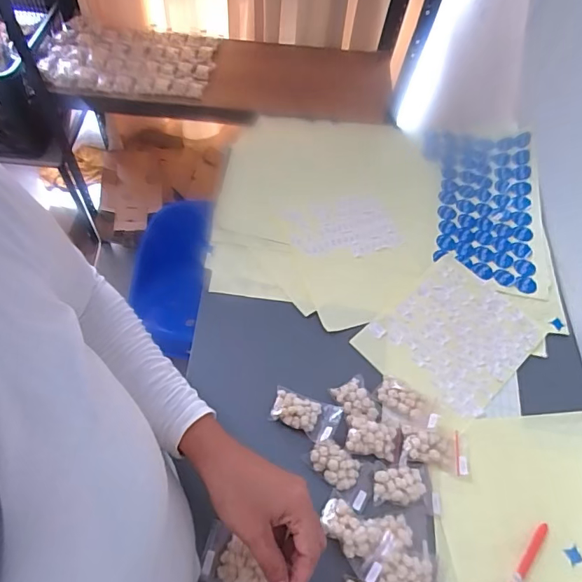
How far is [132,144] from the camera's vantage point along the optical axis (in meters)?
1.54

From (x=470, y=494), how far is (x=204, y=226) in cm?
81.3

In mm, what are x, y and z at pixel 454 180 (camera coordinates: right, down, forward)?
(257, -177, 734)

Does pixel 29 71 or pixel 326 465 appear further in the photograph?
pixel 29 71

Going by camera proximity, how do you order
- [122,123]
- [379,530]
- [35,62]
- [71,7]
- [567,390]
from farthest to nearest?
[122,123] → [71,7] → [35,62] → [567,390] → [379,530]

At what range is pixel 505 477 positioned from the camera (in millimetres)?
524

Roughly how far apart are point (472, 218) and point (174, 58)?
848 mm

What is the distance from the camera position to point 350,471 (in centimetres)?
50.3

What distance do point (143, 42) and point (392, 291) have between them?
97.9cm

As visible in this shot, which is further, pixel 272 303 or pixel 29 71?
pixel 29 71

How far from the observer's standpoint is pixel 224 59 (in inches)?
46.29

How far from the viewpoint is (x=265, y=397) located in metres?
0.54

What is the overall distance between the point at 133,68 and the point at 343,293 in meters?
0.87

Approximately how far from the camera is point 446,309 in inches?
24.33

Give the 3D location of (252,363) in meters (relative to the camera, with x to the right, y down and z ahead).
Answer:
(-0.048, 0.086, 0.556)

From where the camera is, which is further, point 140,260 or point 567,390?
point 140,260

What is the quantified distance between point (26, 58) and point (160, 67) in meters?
0.30

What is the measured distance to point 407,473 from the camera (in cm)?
50.4

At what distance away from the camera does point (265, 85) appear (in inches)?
43.58

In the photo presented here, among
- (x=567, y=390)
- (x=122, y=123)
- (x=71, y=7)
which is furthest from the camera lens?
(x=122, y=123)

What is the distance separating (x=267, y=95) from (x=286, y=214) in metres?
0.58

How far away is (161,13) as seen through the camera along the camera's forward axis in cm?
110.6

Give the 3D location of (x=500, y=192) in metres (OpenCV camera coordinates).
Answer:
(0.327, -0.155, 0.731)
